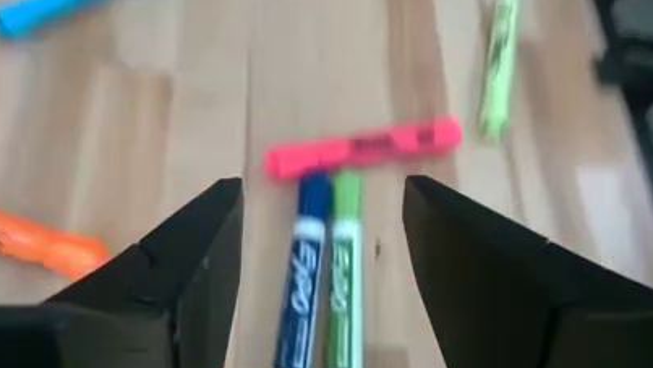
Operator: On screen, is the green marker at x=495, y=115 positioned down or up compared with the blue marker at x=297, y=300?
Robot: Up.
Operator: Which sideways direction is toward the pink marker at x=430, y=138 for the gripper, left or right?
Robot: Right.
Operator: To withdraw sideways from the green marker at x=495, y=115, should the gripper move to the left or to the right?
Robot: Left.
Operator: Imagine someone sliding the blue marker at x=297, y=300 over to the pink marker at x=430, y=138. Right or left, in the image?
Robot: Right.
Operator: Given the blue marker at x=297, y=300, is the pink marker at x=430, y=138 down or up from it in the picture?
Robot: Up.
